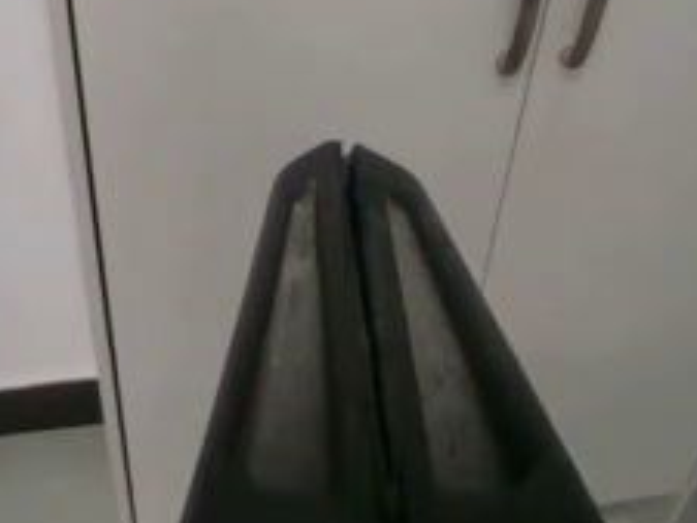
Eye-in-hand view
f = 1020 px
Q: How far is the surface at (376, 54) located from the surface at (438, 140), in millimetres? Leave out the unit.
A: 88
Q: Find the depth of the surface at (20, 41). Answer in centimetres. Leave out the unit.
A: 87.7
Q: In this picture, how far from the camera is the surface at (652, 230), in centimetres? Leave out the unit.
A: 78.7
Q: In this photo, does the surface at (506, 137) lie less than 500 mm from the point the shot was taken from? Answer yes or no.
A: no
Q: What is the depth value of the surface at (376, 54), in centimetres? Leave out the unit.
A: 58.9
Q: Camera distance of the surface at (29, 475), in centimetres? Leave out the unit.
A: 119.3
